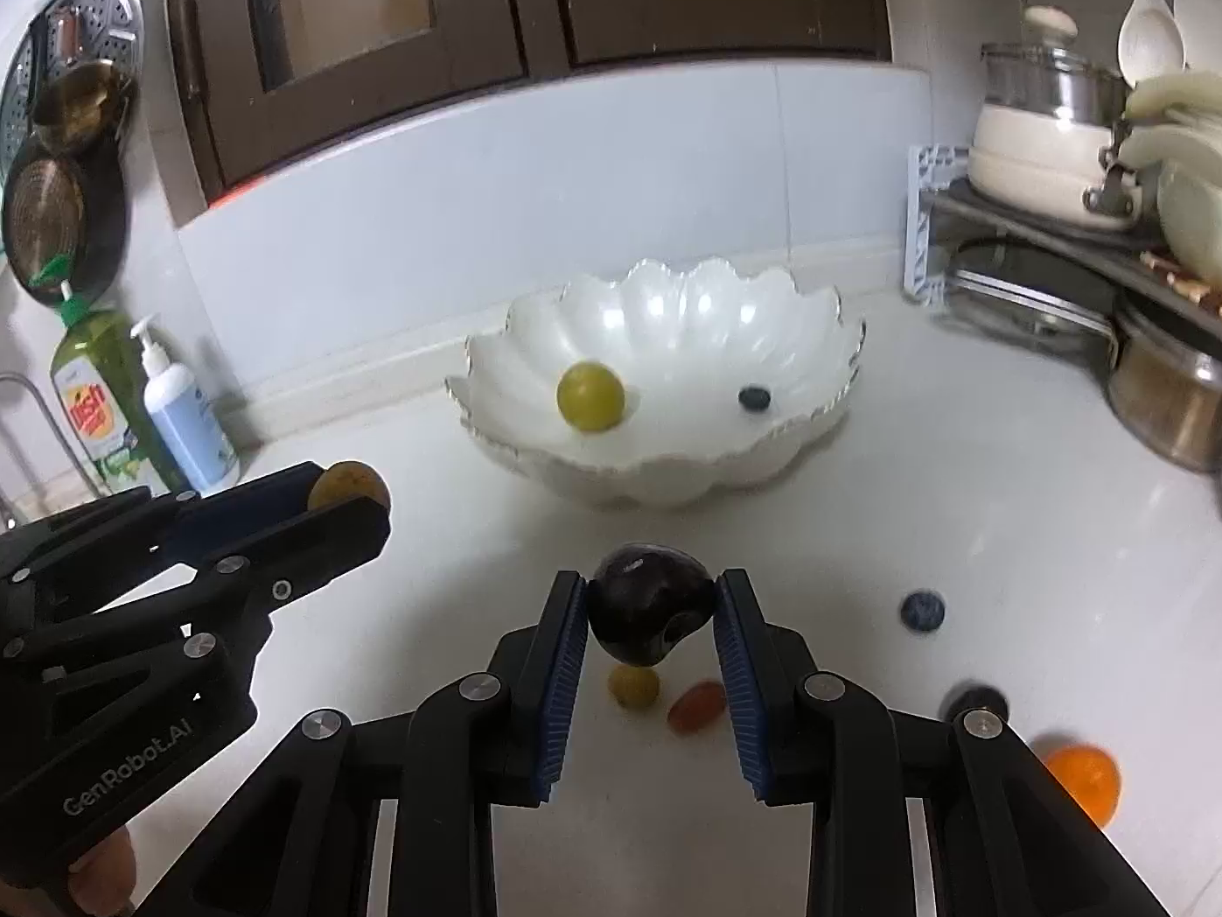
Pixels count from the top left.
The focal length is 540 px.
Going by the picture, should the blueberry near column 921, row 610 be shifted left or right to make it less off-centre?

left

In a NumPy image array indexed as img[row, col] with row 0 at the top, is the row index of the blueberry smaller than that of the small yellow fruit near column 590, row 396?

no

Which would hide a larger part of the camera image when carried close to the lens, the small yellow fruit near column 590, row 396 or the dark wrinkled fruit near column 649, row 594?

the small yellow fruit

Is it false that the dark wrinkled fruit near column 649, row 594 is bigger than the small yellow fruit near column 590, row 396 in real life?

yes

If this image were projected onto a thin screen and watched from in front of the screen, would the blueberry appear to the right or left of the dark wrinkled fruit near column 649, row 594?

right

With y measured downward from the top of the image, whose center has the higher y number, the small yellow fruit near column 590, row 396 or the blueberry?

the blueberry

